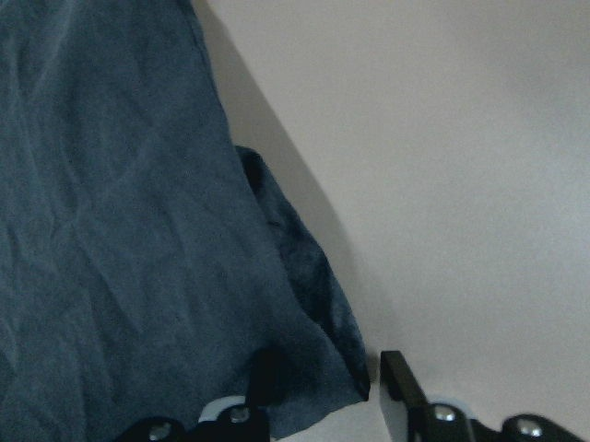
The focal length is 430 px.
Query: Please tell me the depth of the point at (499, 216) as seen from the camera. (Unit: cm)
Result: Approximately 16.7 centimetres.
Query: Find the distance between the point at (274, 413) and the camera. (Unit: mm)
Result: Close to 159 millimetres.
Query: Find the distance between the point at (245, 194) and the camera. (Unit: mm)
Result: Close to 174 millimetres.
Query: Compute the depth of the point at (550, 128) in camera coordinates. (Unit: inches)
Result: Its depth is about 6.6 inches.
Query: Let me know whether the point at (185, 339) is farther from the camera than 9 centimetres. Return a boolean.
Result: true
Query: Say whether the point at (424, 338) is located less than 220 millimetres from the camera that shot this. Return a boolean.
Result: true
